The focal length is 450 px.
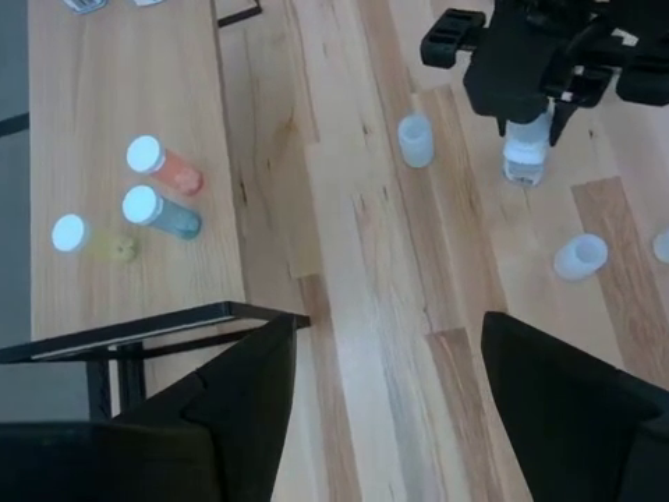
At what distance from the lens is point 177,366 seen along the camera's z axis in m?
0.509

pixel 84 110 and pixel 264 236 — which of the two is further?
pixel 264 236

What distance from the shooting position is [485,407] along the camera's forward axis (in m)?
0.423

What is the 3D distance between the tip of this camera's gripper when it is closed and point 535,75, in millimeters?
228

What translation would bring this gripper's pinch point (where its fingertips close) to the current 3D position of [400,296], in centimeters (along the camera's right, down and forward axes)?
(5.5, 2.7, 35.5)

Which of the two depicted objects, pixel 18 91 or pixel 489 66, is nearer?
pixel 489 66

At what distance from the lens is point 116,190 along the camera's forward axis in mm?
395

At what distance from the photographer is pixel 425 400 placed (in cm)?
43.8

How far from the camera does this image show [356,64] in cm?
53.2

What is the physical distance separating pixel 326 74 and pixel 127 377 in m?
0.416

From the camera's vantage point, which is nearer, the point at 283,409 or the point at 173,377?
the point at 283,409

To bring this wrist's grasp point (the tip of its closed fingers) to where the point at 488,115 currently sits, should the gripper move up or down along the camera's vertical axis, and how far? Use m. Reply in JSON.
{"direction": "up", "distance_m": 0.112}

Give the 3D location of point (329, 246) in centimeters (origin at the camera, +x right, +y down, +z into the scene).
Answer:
(-0.5, -0.5, 49.4)

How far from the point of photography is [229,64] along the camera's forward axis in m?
0.579

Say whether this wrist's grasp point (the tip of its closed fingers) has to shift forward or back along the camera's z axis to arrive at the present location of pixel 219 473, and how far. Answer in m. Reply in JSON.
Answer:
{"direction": "back", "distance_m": 0.048}

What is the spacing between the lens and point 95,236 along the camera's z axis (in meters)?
0.376

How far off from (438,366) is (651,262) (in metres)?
0.222

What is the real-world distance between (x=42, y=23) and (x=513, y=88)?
463 millimetres

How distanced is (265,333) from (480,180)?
1.376 ft

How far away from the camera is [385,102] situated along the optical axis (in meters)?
0.513

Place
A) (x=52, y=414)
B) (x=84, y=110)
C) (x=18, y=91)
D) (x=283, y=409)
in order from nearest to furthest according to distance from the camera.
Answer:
(x=283, y=409) → (x=84, y=110) → (x=52, y=414) → (x=18, y=91)

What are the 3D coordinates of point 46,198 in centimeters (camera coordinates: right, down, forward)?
(-25.9, -4.7, 41.2)

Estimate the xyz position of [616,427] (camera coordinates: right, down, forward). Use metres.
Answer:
(0.038, 0.024, 0.059)

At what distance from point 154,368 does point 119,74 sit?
31.1 centimetres

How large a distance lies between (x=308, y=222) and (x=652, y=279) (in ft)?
1.130

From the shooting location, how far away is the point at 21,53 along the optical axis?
1.928 m

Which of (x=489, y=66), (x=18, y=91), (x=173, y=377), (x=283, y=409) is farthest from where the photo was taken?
(x=18, y=91)
